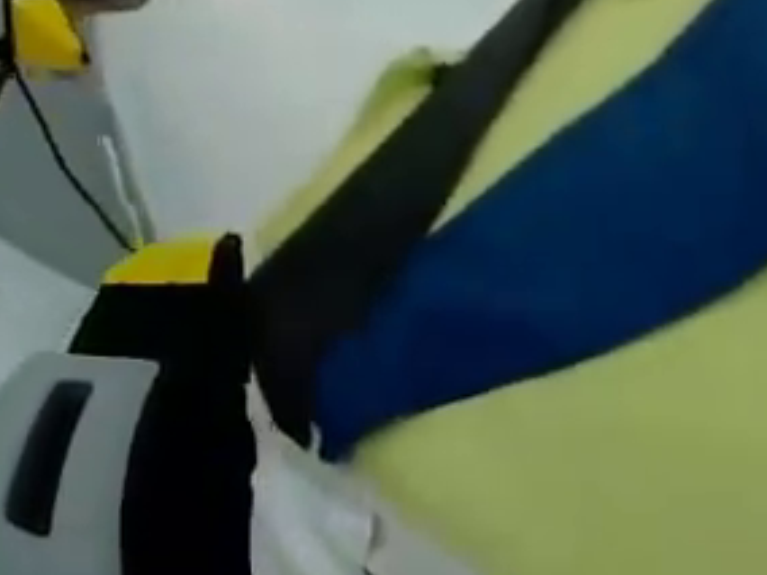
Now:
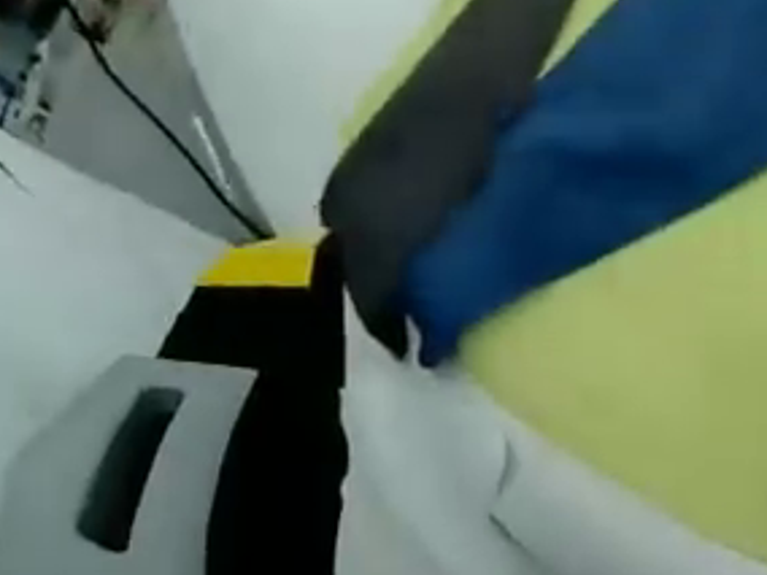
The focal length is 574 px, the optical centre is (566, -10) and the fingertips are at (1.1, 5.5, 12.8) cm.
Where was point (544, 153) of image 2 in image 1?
[429, 304]
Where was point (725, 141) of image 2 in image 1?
[578, 323]
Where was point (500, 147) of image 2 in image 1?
[392, 290]
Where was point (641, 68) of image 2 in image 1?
[517, 243]
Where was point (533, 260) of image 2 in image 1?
[417, 388]
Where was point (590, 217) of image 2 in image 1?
[464, 363]
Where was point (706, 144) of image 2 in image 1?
[562, 323]
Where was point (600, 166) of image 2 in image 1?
[476, 322]
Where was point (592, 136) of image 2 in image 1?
[471, 296]
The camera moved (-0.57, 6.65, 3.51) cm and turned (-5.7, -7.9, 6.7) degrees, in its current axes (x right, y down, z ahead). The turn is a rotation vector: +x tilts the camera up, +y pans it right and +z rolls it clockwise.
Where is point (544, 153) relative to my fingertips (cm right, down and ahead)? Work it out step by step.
In image 1: (429, 304)
Lens distortion: too large to triangulate
Depth ≈ 21.8 cm
Right of the camera ≈ -0.9 cm
Down from the camera ≈ 6.4 cm
From the fingertips = (right, down, depth) - fingertips = (-0.9, 6.4, 21.8) - (1.1, 5.5, 12.8) = (-2.0, 0.9, 9.0) cm
Between the fingers? no
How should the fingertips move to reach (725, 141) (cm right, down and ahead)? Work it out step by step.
In image 1: (578, 323)
Lens distortion: too large to triangulate
Depth ≈ 19.6 cm
Right of the camera ≈ 5.7 cm
Down from the camera ≈ 5.5 cm
From the fingertips = (right, down, depth) - fingertips = (5.7, 5.5, 19.6) - (1.1, 5.5, 12.8) = (4.6, 0.0, 6.8) cm
Between the fingers? no
